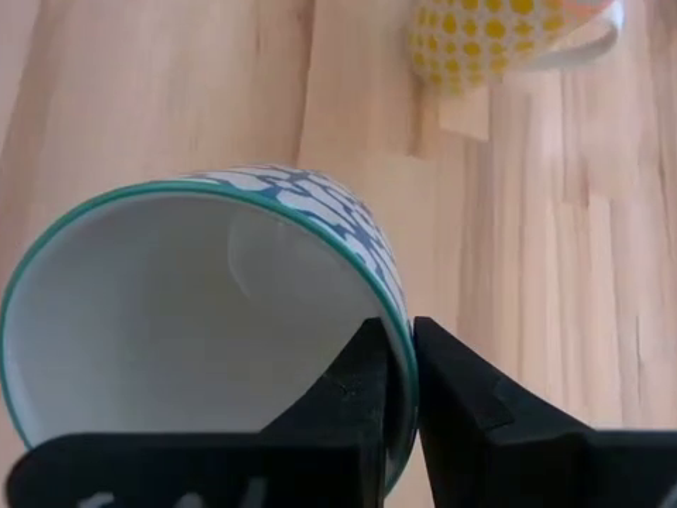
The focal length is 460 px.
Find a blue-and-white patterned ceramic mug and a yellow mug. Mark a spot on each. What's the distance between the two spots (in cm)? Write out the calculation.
Blue-and-white patterned ceramic mug: pixel (195, 291), depth ≈ 12.9 cm
Yellow mug: pixel (477, 37), depth ≈ 25.4 cm
Difference across the image ≈ 17.4 cm
Depth difference = 25.4 - 12.9 = 12.5 cm
Distance = √(difference across the image² + depth difference²) = √(17.4² + 12.5²) = 21.4 cm
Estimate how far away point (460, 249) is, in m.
0.299
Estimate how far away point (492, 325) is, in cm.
29.9
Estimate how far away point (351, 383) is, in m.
0.072
